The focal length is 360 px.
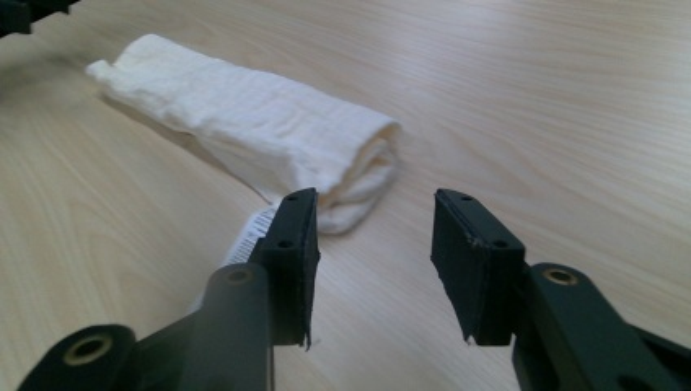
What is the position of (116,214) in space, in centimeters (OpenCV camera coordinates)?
(-14.3, 1.2, 22.0)

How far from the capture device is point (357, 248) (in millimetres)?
179

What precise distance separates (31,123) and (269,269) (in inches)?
13.99

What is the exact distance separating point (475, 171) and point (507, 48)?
125 millimetres

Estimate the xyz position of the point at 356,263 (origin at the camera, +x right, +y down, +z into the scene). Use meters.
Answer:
(0.005, 0.033, 0.174)

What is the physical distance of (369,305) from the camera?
0.524 feet

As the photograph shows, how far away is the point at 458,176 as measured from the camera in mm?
197

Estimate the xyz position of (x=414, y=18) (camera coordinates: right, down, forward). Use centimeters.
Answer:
(6.1, -15.4, 30.7)

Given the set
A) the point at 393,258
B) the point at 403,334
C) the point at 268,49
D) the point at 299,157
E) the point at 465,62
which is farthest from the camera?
the point at 268,49

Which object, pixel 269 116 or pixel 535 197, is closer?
pixel 535 197

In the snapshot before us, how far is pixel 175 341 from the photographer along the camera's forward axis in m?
0.061

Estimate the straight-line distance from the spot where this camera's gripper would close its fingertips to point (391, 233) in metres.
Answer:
0.071

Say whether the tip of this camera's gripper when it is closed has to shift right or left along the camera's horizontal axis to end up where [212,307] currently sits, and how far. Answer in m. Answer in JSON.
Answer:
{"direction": "left", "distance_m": 0.032}

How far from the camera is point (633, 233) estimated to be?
0.532ft

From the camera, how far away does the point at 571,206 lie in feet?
0.577

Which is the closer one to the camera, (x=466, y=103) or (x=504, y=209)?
(x=504, y=209)

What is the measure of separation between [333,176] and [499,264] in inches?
4.91

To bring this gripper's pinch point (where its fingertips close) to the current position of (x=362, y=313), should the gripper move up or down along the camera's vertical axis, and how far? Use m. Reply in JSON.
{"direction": "down", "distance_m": 0.046}

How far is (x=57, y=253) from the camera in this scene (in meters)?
0.208

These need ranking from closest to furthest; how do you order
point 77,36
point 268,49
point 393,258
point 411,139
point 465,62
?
point 393,258 → point 411,139 → point 465,62 → point 268,49 → point 77,36

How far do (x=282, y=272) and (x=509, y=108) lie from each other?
20.3 cm

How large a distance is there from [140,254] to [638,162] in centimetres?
27.3

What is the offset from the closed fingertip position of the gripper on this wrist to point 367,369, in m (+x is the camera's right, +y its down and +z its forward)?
(0.000, 0.065, 0.032)

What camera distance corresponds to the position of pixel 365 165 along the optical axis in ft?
0.654

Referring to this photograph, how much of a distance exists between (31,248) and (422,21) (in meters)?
0.327

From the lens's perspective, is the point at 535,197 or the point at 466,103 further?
the point at 466,103

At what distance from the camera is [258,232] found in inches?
7.62
